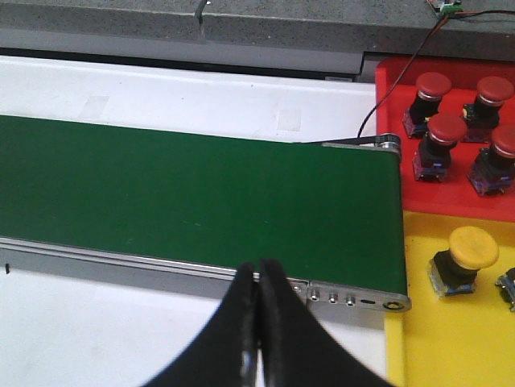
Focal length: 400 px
**Question:** How far across, left or right, is the yellow tray near (x=455, y=340) from the jaws?
**Answer:** Right by 0.172 m

**Question:** How much do the fingers need to go left or right to get in line with the red tray near (x=453, y=197)?
**Answer:** Right by 0.214 m

**Question:** Distance from the end of the fingers to the yellow button near (x=475, y=250), please.
**Answer:** 0.269 m

**Question:** Side offset from my fingertips to the red button near (x=433, y=84)?
**Answer:** Right by 0.192 m

